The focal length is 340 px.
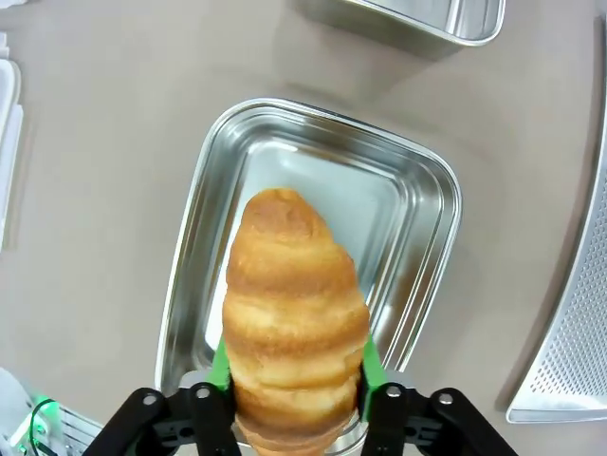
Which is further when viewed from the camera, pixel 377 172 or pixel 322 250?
pixel 377 172

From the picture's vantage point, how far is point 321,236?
0.11 m

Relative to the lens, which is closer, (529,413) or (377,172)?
(377,172)

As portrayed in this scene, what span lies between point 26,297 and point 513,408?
17.47 inches

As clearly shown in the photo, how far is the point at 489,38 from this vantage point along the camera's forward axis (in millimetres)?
137

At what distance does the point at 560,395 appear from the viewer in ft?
0.82

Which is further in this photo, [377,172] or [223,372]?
[377,172]

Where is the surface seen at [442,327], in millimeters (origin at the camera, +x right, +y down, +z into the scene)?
(99, 67, 228)

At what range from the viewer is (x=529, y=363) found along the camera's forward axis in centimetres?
23.8

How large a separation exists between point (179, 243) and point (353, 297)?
8.7 cm

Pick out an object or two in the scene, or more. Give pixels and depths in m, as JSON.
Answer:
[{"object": "open steel container", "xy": [432, 238], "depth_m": 0.171}, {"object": "golden croissant", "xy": [295, 314], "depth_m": 0.101}]

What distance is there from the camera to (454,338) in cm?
23.1

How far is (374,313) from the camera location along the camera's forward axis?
21.3 centimetres

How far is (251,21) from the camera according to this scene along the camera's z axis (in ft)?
0.60

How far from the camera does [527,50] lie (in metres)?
0.19

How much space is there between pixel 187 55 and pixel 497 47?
8.24 inches

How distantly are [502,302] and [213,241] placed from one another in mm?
209

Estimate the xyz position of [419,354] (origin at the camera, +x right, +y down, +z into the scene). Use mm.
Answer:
(84, 88, 232)
